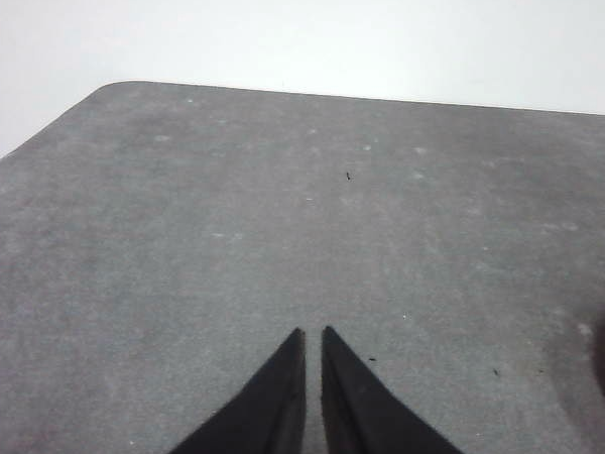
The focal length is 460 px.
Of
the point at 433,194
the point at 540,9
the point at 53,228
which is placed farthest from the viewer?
the point at 540,9

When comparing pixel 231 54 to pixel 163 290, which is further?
pixel 231 54

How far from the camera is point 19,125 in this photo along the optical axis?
28.96 inches

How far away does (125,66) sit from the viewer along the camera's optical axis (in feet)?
2.245

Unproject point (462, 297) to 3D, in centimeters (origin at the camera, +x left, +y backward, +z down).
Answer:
(-11.4, -32.4, 5.0)

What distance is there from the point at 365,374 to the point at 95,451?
17.8 centimetres

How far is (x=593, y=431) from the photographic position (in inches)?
9.36

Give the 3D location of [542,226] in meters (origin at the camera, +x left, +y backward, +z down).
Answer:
(-0.219, -0.414, 0.000)

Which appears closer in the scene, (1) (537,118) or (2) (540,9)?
(2) (540,9)

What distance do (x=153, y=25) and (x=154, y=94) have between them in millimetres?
96

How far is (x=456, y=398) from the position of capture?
0.822ft

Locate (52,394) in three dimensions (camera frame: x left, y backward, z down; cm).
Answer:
(12.8, -23.8, 8.6)

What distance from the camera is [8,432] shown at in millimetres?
219

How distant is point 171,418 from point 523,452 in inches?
6.94

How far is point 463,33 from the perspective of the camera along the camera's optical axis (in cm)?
64.5

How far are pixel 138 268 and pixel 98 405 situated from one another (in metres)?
0.112

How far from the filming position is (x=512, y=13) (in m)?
0.629

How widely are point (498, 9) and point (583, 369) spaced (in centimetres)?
53.1

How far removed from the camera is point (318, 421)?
23.4 centimetres

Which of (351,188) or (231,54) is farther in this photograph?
(231,54)

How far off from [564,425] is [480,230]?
191 millimetres

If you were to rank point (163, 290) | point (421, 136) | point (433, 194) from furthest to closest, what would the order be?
point (421, 136) > point (433, 194) > point (163, 290)

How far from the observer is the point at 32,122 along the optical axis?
0.733 m
